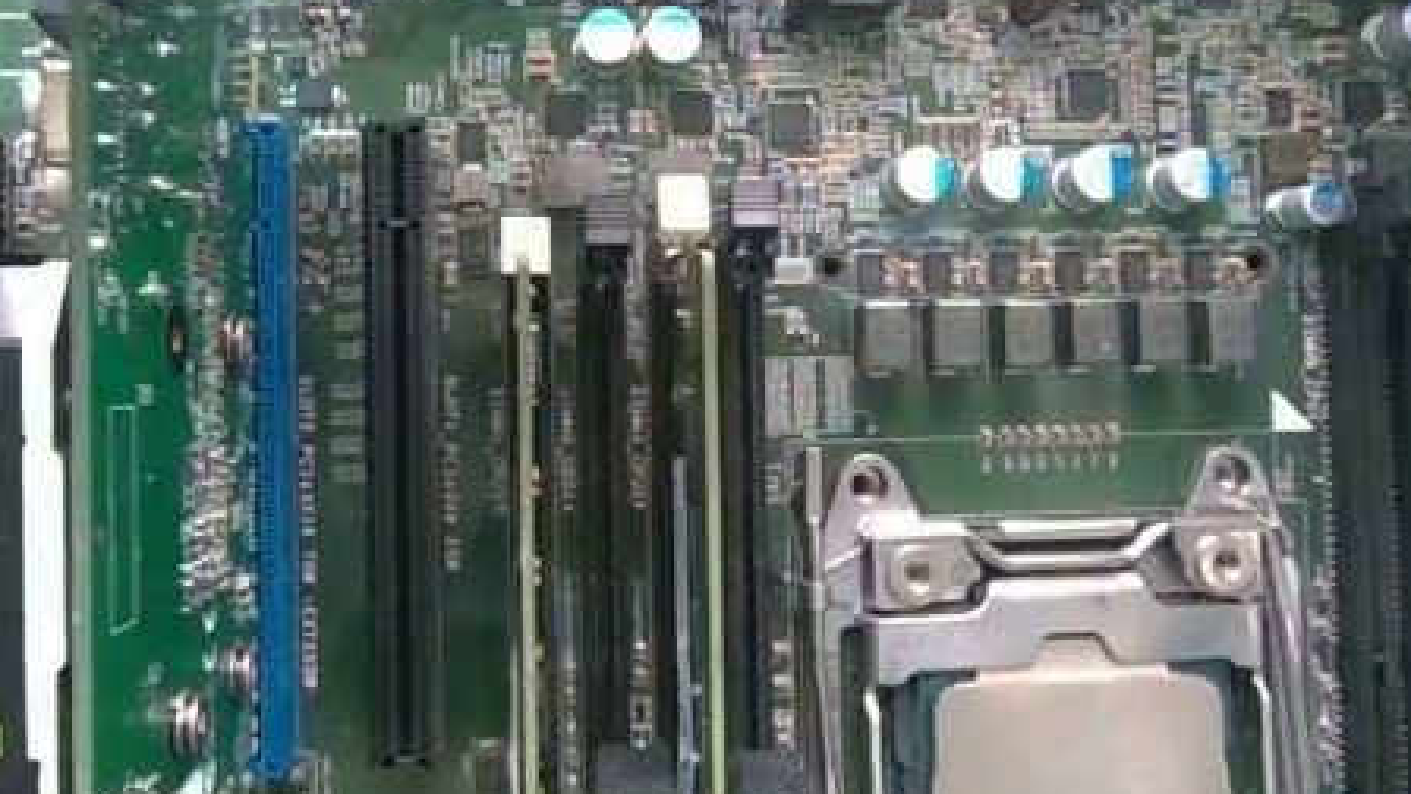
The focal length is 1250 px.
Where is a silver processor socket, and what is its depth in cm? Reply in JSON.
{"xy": [1085, 786], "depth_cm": 17.7}
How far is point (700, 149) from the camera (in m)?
0.185
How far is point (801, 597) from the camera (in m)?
0.181
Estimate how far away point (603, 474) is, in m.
0.178
